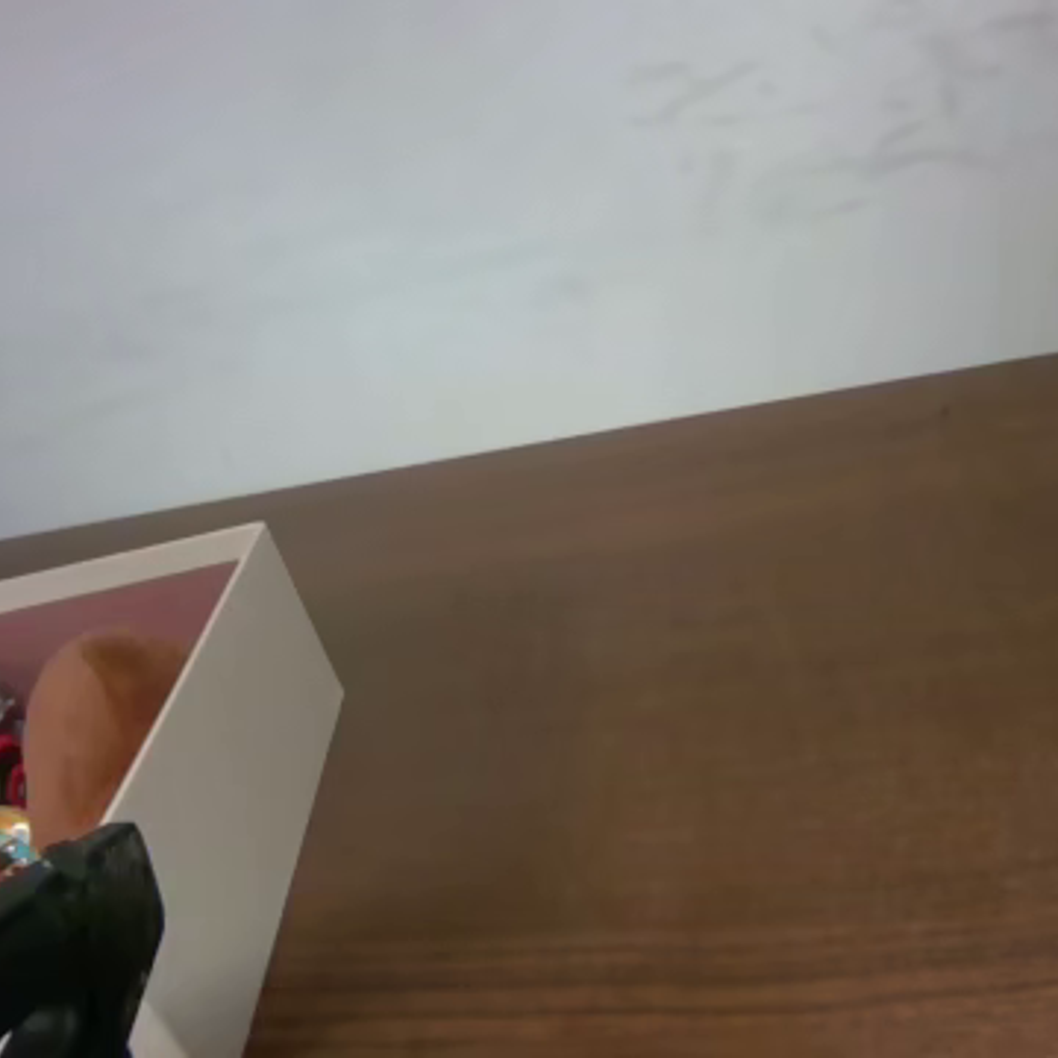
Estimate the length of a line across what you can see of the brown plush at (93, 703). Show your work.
Actual span: about 6.9 cm
Endpoints: (33, 825), (129, 633)
Span in pixels = sqrt((129 - 33)^2 + (825 - 633)^2) = 215 px
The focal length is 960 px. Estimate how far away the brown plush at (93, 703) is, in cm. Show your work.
Distance = focal length * actual span / span in pixels = 960 * 6.9 / 215 = 30.8 cm
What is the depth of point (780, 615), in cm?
41.8
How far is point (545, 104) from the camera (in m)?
0.542
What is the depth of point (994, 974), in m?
0.256
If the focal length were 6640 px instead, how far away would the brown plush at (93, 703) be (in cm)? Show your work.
Distance = focal length * actual span / span in pixels = 6640 * 6.9 / 215 = 213.1 cm
